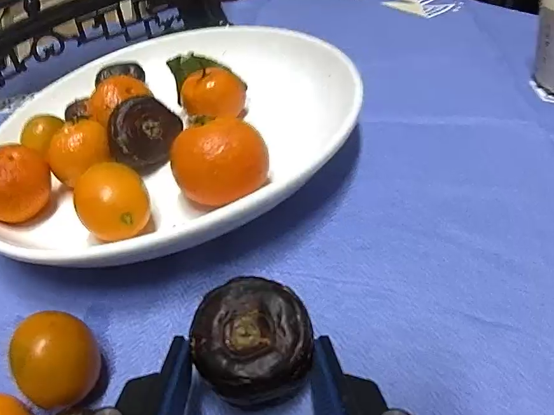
(1) Judging by the image, how wide do you think the dark brown fruit near (250,334) is? Report lengths in centimeters. Leave out the unit.
Solution: 3.8
(2) Measure the straight-line distance from the dark brown fruit near (250,334) to the white oval plate near (304,98). Report lengths in centimeters. Leave out the unit.
Solution: 17.4
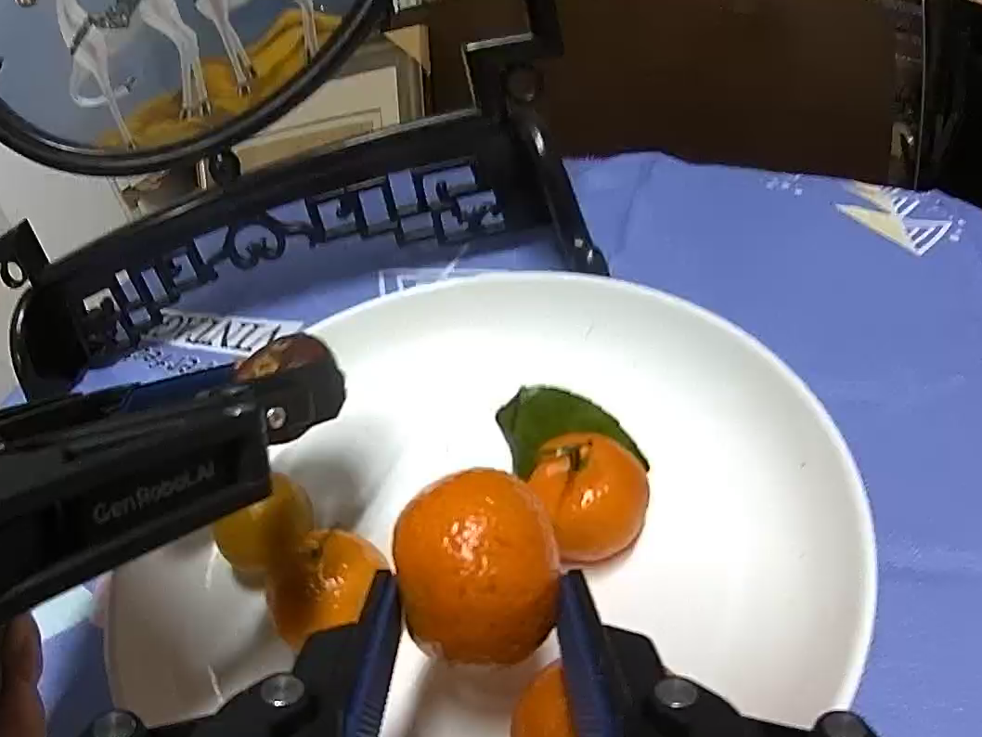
(3) Judging by the image, how wide do you think the large orange near (472,546) is? Report lengths in centimeters. Leave out the unit.
Solution: 3.2
(4) Measure the straight-line distance from the white plate near (751,571) to the large orange near (472,546). Report lengths in centimeters. Leave out the unit.
Solution: 10.5
